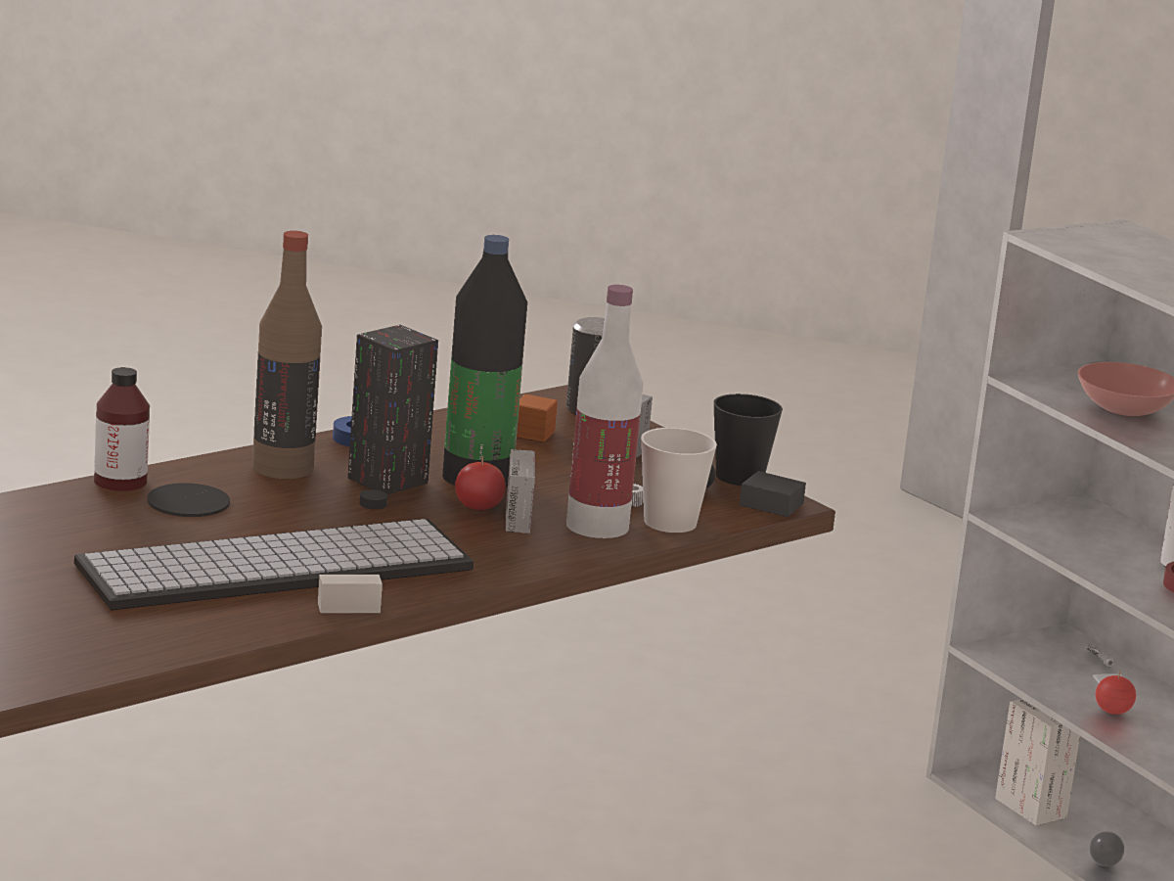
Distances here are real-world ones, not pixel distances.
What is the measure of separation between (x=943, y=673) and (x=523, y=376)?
195.0 centimetres

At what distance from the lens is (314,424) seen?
142.61 inches

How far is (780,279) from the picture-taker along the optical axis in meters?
6.87

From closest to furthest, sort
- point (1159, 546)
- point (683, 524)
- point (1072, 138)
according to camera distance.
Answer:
point (683, 524) → point (1159, 546) → point (1072, 138)

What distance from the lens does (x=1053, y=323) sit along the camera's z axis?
458.2cm

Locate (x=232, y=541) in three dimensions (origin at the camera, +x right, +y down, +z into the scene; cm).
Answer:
(-40.5, 11.6, 337.6)

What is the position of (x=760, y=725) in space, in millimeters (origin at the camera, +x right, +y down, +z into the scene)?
(289, 475, 4922)

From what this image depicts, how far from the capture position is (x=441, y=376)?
6.42 meters

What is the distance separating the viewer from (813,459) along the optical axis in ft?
20.14

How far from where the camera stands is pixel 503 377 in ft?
11.79

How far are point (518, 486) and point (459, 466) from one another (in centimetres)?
15.5

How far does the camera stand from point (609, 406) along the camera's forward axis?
3471 millimetres

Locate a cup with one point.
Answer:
[675, 477]

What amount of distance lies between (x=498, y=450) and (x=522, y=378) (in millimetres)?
2833

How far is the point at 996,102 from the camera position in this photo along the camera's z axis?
564.4 cm

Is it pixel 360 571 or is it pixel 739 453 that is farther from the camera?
pixel 739 453

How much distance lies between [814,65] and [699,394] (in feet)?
2.71

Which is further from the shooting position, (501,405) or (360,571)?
(501,405)
